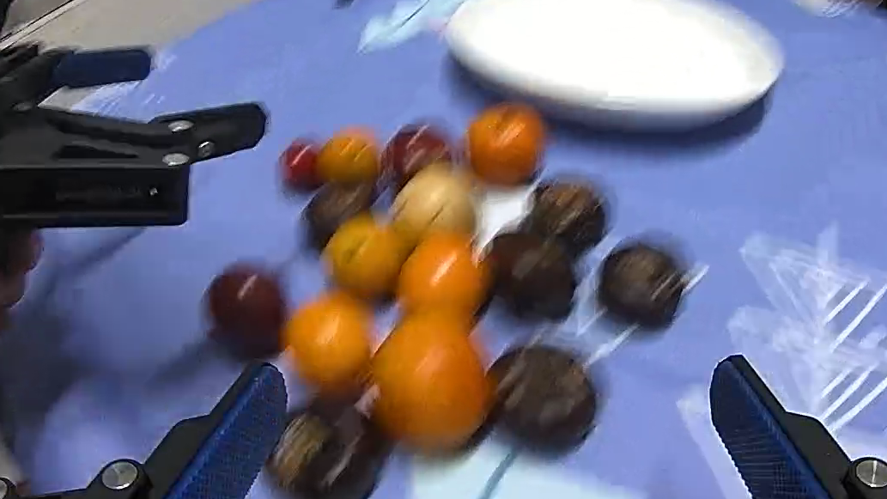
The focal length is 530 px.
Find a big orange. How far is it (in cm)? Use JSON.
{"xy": [434, 398], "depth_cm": 15.7}
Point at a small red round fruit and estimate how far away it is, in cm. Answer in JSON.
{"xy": [300, 158], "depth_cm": 28.0}
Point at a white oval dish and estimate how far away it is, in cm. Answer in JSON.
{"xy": [610, 49], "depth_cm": 41.8}
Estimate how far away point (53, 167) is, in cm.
10.5
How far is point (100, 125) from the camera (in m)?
0.128
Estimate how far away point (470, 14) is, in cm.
41.2
